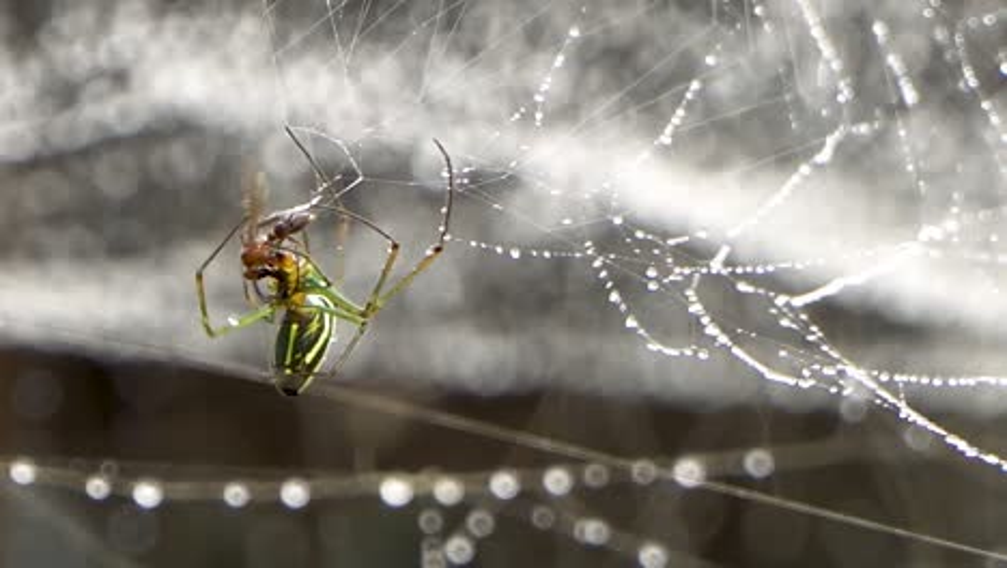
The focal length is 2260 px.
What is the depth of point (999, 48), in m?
0.13
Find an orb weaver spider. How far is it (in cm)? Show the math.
Position in the image: (306, 278)
Edge pixels: (216, 336), (435, 138)
Span in the image = sqrt((435 - 216)^2 + (336 - 138)^2) = 295 px
Physical span: about 1.5 cm
Distance = focal length * physical span / span in the image = 2260 * 1.5 / 295 = 11.5 cm
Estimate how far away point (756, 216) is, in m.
0.13
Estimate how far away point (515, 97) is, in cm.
12.3
